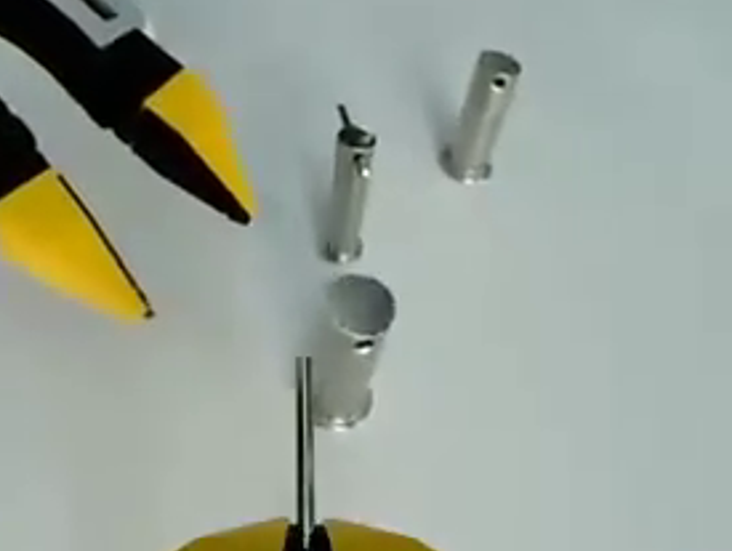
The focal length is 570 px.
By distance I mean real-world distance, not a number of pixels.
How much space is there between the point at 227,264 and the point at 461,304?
9.8 centimetres

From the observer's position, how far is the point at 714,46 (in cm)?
44.8

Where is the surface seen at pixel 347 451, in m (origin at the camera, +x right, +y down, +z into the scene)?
(-0.005, 0.060, 0.188)

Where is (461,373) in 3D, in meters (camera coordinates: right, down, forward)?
(0.037, 0.037, 0.212)

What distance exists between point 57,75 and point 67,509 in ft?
0.471

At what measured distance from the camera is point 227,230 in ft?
0.774

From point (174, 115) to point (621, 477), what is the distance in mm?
204

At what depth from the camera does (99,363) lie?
7.55 inches

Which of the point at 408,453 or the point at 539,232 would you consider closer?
the point at 408,453

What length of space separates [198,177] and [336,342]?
62 mm

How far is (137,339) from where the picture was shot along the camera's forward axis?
0.200 metres

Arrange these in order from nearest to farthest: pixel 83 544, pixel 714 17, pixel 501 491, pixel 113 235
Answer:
1. pixel 83 544
2. pixel 501 491
3. pixel 113 235
4. pixel 714 17

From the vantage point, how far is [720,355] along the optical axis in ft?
0.769

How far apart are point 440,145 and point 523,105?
2.93 inches

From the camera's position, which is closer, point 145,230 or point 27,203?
point 27,203

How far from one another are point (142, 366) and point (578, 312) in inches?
7.17

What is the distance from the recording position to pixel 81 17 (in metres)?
0.140

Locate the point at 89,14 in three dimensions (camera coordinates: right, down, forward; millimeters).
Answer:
(-81, -80, 141)

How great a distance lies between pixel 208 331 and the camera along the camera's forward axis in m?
0.207

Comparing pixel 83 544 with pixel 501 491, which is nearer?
pixel 83 544

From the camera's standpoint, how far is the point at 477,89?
23.4 cm

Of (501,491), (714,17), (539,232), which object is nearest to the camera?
(501,491)

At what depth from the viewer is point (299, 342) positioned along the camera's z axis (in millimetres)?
210
